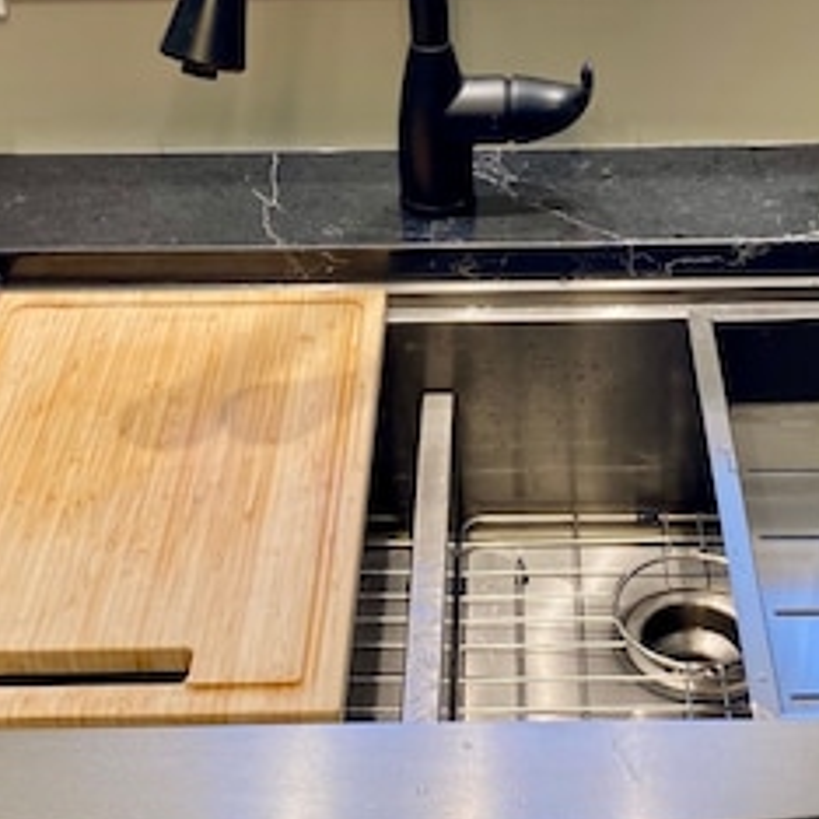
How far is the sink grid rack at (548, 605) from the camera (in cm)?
123.9
